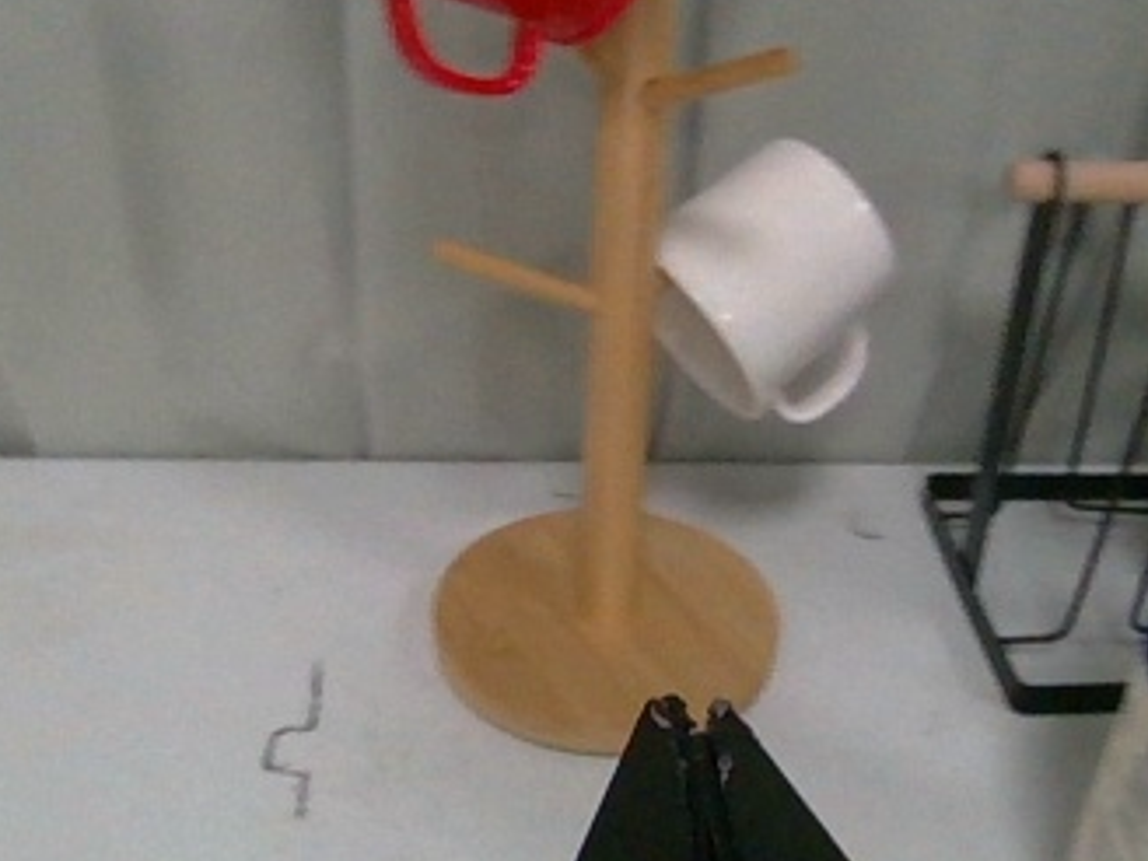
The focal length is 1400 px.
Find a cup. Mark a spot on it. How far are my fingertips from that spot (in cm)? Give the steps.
Where the fingertips would meet: pixel (657, 711), depth ≈ 10.2 cm
Cup: pixel (782, 253), depth ≈ 43.9 cm
Ahead = object depth - fingertip depth = 43.9 - 10.2 = 33.7 cm
Right of the fingertips ≈ 6.9 cm
Down from the fingertips ≈ -7.3 cm
Distance = √(ahead² + right² + down²) = √(33.7² + 6.9² + (-7.3)²) = 35.2 cm
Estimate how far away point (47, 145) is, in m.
0.499
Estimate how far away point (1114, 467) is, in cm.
59.5
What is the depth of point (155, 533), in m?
0.567
